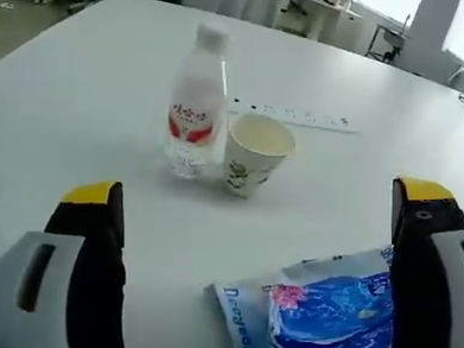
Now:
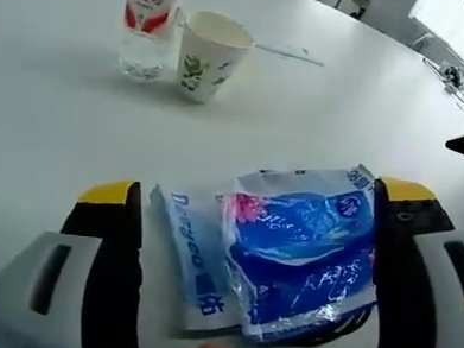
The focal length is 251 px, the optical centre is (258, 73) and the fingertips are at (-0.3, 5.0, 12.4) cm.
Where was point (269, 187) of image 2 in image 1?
[310, 274]
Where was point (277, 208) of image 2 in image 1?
[315, 293]
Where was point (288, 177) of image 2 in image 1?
[327, 264]
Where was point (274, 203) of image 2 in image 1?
[313, 290]
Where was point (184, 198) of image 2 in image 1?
[235, 291]
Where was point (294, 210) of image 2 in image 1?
[331, 294]
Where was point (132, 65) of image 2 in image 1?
[177, 161]
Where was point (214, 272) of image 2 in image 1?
out of view
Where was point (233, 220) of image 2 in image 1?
[277, 309]
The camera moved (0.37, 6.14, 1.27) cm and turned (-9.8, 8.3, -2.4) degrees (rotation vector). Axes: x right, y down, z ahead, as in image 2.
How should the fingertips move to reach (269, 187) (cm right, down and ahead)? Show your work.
Match in image 1: (310, 274)
Lens distortion: too large to triangulate
Depth ≈ 19.5 cm
Right of the camera ≈ 1.0 cm
Down from the camera ≈ 9.5 cm
Offset = (right, down, depth) - fingertips = (1.0, 9.5, 19.5) - (-0.3, 5.0, 12.4) = (1.3, 4.5, 7.1) cm
If I closed now, would that point be between the fingertips? no
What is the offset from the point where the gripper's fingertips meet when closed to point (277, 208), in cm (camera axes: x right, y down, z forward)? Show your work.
Match in image 1: (315, 293)
Lens distortion: too large to triangulate
Depth ≈ 16.5 cm
Right of the camera ≈ 1.4 cm
Down from the camera ≈ 9.9 cm
Offset = (right, down, depth) - fingertips = (1.4, 9.9, 16.5) - (-0.3, 5.0, 12.4) = (1.7, 4.9, 4.1) cm
If I closed now, would that point be between the fingertips? no
